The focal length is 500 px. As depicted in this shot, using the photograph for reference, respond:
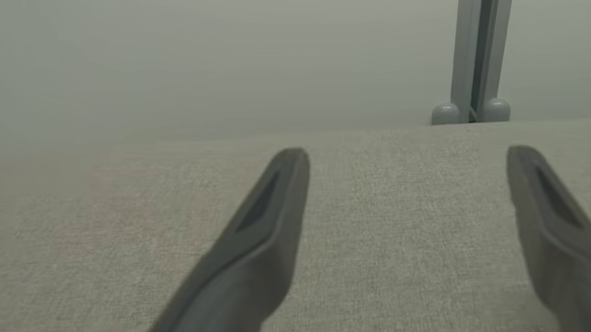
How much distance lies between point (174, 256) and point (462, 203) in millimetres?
165

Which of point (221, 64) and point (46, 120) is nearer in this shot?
point (221, 64)

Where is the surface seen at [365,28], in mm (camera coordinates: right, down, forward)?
(87, -176, 624)

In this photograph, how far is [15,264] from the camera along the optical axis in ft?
1.006

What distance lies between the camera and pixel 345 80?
66.8cm

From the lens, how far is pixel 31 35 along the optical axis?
2.206 feet

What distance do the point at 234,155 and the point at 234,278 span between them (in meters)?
0.311

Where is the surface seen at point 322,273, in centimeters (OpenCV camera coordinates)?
(1.4, 5.5, 26.1)

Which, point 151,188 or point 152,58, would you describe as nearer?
point 151,188

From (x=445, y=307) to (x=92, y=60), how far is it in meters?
0.591

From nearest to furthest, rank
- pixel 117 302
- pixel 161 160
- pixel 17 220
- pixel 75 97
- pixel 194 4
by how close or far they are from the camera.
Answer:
pixel 117 302 < pixel 17 220 < pixel 161 160 < pixel 194 4 < pixel 75 97

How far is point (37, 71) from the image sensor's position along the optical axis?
2.298ft

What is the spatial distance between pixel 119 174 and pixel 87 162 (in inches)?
1.51

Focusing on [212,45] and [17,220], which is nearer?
[17,220]

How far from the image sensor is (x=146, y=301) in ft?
0.869

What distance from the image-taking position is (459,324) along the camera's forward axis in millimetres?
221

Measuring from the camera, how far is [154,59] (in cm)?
67.5

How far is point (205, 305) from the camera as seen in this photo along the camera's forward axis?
0.074 meters

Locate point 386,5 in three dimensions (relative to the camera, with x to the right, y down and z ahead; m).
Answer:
(0.111, -0.202, 0.604)

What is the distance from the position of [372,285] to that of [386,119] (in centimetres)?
47.4

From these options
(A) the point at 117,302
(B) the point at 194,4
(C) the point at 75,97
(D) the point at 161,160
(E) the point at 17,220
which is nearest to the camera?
(A) the point at 117,302

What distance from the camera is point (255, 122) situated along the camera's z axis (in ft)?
2.346

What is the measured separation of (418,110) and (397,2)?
0.162 m
